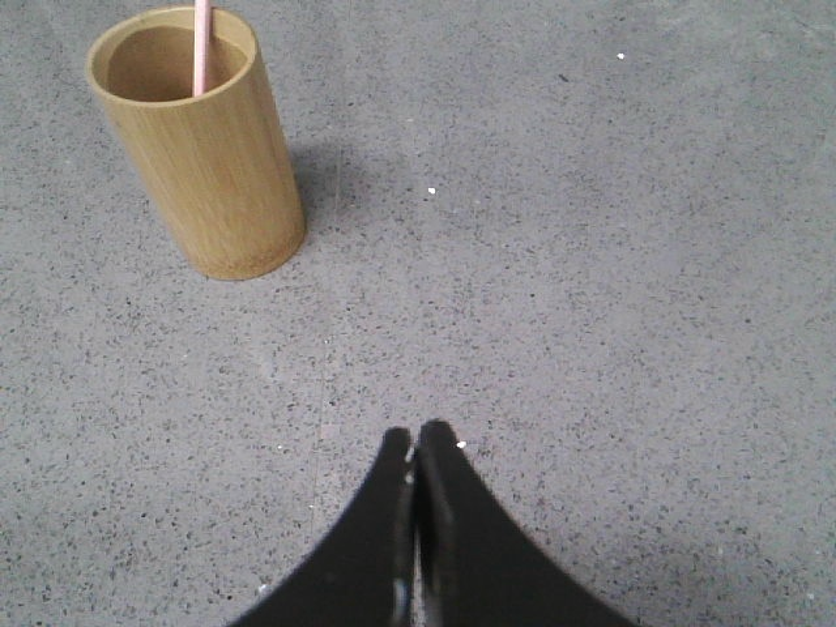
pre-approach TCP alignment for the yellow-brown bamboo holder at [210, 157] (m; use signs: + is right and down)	-0.10, -0.03
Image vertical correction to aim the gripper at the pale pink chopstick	up
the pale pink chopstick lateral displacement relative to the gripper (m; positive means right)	-0.11
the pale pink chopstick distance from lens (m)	0.33
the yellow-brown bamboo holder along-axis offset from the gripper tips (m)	0.21
